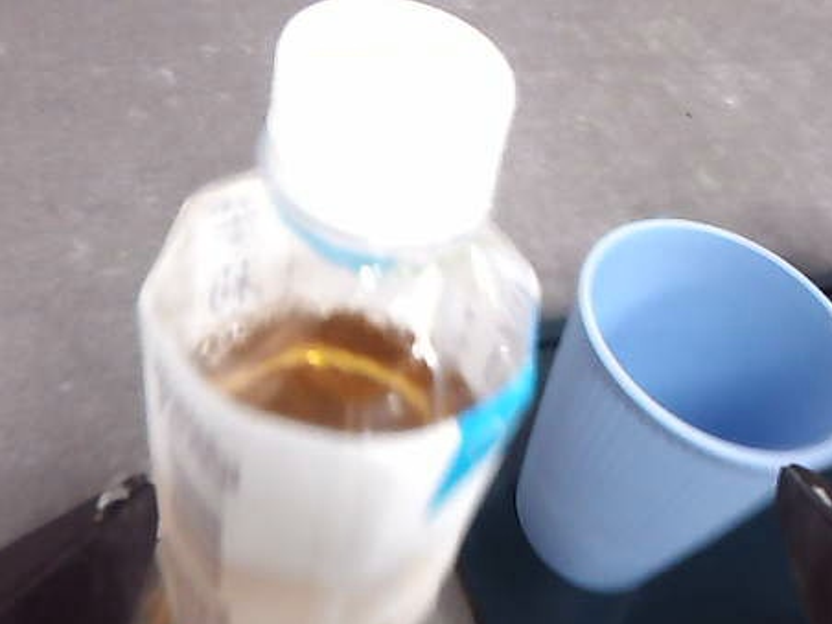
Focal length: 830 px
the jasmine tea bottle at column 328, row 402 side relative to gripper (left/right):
Left
